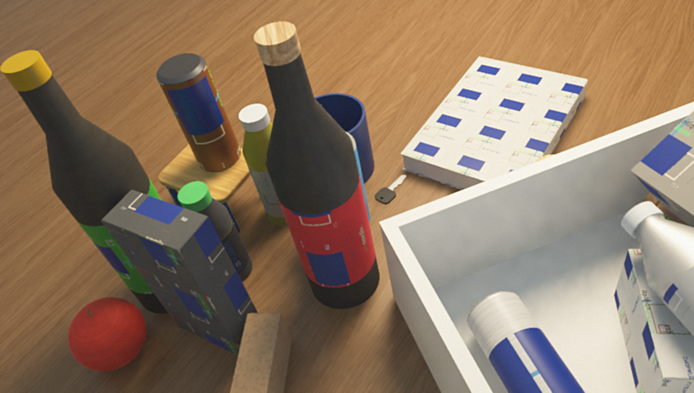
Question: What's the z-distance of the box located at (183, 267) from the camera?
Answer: 45.9 centimetres.

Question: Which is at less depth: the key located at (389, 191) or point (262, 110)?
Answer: Point (262, 110).

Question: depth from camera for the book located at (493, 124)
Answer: 70.2 centimetres.

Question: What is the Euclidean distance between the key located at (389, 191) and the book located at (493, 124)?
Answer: 15.7 centimetres.

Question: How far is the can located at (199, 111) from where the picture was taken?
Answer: 59.9 centimetres.

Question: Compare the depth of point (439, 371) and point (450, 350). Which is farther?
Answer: Point (439, 371).

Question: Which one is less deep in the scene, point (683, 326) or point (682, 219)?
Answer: Point (683, 326).

